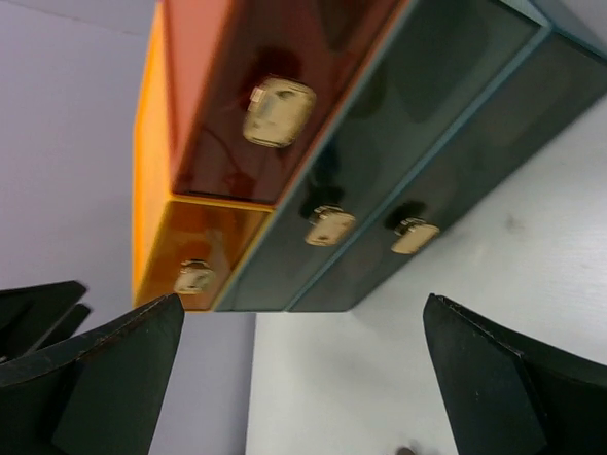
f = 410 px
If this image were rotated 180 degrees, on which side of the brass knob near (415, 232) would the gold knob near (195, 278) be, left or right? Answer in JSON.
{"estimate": "right"}
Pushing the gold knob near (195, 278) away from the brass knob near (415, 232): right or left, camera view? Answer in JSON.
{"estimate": "left"}
